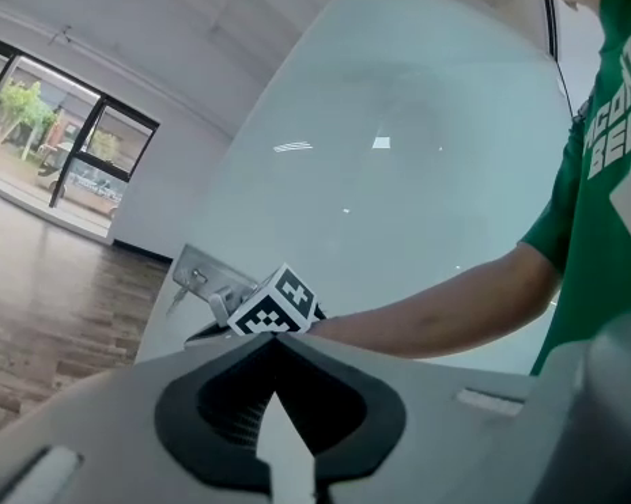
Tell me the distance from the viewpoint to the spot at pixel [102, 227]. ~6.1 ft
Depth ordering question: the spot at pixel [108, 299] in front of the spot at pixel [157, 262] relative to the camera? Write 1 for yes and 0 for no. 1
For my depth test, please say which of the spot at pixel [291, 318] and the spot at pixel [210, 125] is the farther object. The spot at pixel [210, 125]
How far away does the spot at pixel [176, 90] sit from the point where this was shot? ~5.6 ft
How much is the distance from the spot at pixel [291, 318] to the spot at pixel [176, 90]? ~9.9 ft
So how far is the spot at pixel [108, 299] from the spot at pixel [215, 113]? ~8.4 ft
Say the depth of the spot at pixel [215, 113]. ~7.1 ft
